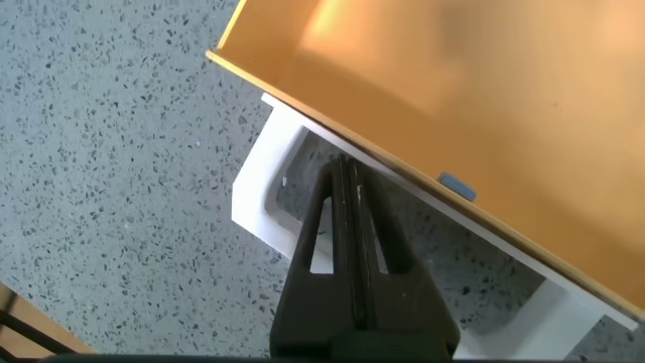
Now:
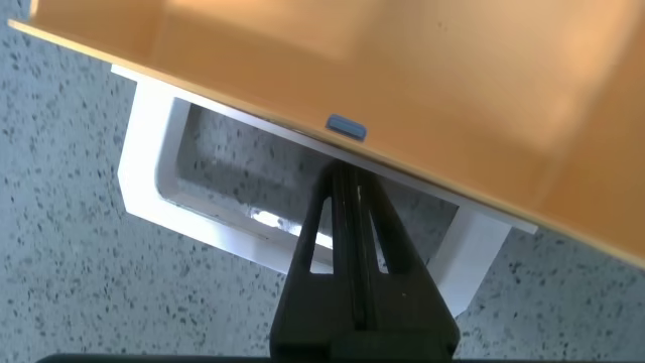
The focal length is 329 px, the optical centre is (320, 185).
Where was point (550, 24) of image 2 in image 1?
out of view
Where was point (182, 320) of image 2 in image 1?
[261, 307]
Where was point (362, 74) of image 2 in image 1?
[503, 95]
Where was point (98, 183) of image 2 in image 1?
[214, 158]
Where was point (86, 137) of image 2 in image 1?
[214, 114]
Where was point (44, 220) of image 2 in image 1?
[155, 184]
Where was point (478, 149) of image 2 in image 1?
[612, 189]
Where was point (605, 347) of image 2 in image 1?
out of view
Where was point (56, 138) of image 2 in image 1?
[187, 110]
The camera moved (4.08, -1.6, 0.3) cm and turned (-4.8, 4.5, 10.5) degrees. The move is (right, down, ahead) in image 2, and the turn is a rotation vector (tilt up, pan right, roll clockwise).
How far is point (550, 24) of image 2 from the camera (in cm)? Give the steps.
In image 1: out of view, so can't triangulate
Depth ≈ 13.3 cm
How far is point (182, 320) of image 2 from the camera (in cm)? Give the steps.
In image 1: (261, 307)
Lens distortion: small
Without the rotation = (261, 307) rotated by (4.8, -4.5, -10.5) degrees = (257, 289)
Parallax in x = 257 - 182 = 75 px
Pixels from centre = 257 - 320 = -63 px
Depth = (focal length · move right - pixels from centre · move ahead) / parallax = (329 · 4.08 - (-63) · 0.3) / 75 = (1342.32 - (-18.9)) / 75 = 1361.22 / 75 = 18.1 cm
